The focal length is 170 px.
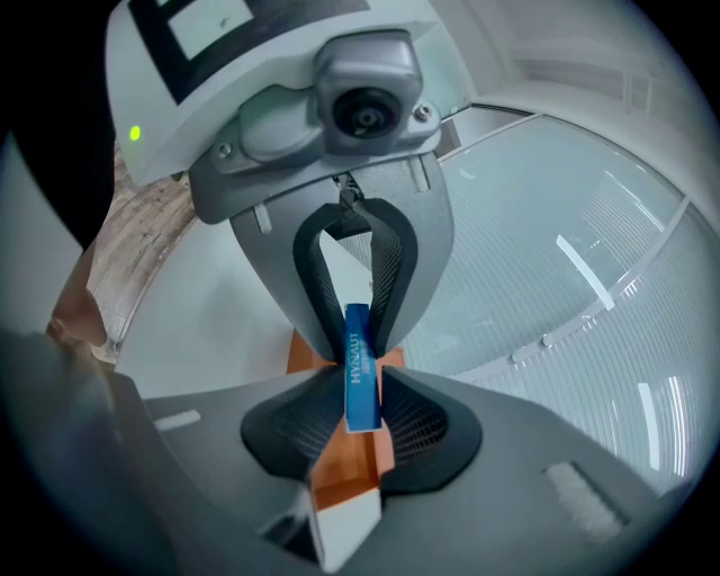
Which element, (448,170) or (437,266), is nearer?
(437,266)

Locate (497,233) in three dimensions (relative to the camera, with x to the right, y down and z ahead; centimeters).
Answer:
(49.3, -19.1, 49.8)

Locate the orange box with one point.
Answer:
(344, 466)

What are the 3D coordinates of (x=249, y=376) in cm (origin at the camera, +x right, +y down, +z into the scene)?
(-13.7, 11.1, 17.2)

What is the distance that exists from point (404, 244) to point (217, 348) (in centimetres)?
22.4

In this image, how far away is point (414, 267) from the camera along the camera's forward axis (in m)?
0.09

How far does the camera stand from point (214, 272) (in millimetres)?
188

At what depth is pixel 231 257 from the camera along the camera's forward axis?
21.5 centimetres

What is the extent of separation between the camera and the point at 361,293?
20.19 inches

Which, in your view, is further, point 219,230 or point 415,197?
point 219,230

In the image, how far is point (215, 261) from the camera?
0.19m

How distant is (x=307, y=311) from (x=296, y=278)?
21 millimetres

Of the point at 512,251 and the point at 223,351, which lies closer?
the point at 223,351

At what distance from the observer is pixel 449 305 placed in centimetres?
51.1

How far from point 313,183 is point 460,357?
53.4 centimetres

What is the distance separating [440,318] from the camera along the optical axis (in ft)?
1.68

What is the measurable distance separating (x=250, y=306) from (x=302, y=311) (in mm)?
175

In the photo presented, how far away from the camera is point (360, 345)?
95 millimetres
